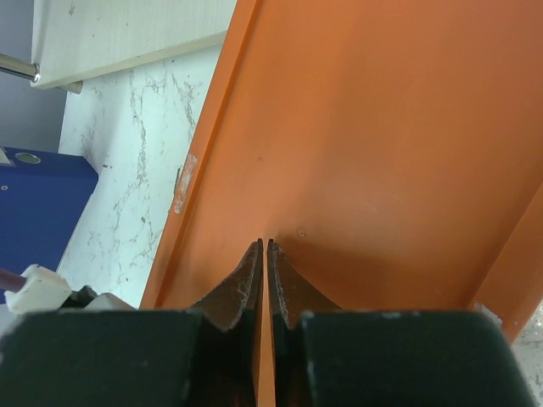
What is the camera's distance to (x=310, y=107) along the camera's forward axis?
0.144 metres

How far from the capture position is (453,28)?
112 mm

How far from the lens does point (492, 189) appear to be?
105 millimetres

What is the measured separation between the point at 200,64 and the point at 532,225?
1.240 feet

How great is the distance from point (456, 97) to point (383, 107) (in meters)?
0.025

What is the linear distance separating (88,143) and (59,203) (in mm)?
108

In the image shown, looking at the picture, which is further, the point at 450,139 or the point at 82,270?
the point at 82,270

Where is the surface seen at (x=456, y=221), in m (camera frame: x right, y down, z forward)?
(0.063, 0.006, 0.110)

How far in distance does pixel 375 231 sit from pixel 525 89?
0.065 metres

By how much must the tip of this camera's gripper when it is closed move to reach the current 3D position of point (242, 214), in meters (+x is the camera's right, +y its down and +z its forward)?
(-0.012, -0.015, 0.016)

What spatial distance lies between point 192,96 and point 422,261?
355mm

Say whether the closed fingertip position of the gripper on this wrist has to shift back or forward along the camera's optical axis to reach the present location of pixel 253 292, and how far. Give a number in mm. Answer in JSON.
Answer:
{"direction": "back", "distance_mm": 59}

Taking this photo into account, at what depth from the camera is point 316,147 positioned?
0.467ft

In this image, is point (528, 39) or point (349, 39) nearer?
point (528, 39)

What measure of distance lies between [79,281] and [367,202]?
1.874 feet

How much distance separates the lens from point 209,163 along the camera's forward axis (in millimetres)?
177

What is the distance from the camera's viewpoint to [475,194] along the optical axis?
107 mm

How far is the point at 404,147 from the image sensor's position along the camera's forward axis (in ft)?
0.397

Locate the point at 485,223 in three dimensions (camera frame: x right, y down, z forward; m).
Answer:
(0.069, 0.006, 0.106)

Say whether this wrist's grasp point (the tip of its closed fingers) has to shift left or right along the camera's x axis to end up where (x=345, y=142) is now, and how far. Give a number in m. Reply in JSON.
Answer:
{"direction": "right", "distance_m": 0.033}

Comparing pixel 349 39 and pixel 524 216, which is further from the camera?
pixel 349 39

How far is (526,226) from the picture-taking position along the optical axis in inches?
3.85

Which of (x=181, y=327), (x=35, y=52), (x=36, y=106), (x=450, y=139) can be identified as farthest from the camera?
(x=36, y=106)

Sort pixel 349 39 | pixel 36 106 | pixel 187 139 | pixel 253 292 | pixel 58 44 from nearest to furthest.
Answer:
pixel 253 292 → pixel 349 39 → pixel 187 139 → pixel 58 44 → pixel 36 106

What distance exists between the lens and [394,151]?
0.123 metres

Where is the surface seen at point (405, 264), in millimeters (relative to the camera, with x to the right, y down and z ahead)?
(49, 22, 119)

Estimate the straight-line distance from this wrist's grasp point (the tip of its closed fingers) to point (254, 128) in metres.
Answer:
0.059
